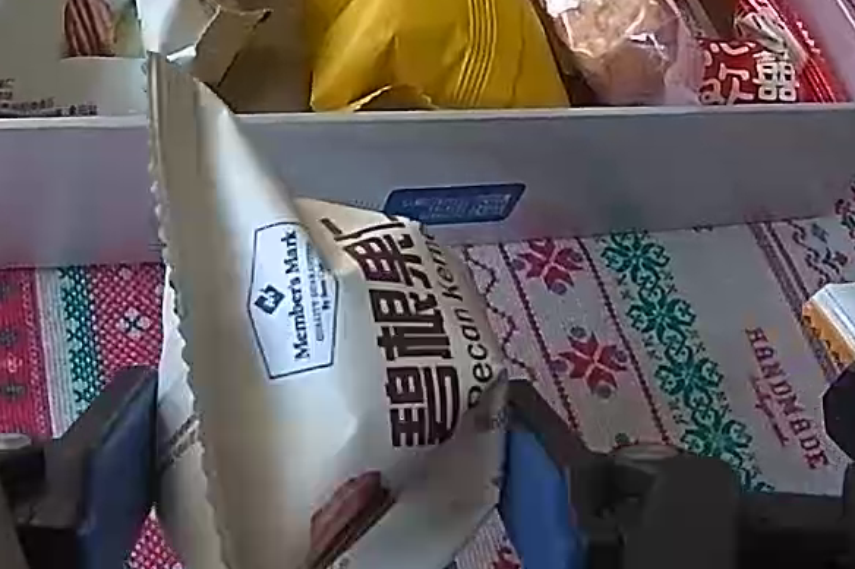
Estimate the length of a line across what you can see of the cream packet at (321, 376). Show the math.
Physical span ≈ 4.3 cm
Edges: (160, 379), (506, 373)
Span in the image = √((506 - 160)² + (379 - 373)²) = 346 px
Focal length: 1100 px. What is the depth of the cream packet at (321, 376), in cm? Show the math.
Distance from the camera = focal length × physical span / span in the image = 1100 × 4.3 / 346 = 13.7 cm
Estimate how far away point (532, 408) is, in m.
0.127
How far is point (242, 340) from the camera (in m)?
0.128
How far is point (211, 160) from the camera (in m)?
0.140
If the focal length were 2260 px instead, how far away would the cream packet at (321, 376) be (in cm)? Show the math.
Distance from the camera = focal length × physical span / span in the image = 2260 × 4.3 / 346 = 28.1 cm
